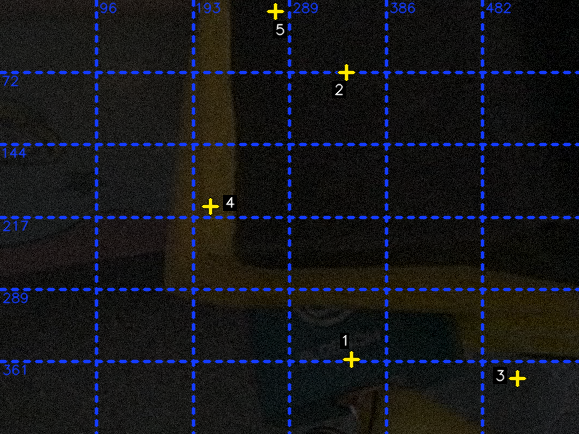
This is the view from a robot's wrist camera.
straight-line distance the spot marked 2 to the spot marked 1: 3.3 cm
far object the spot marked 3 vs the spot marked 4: The spot marked 3
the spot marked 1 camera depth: 8.9 cm
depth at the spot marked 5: 8.0 cm
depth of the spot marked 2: 6.9 cm
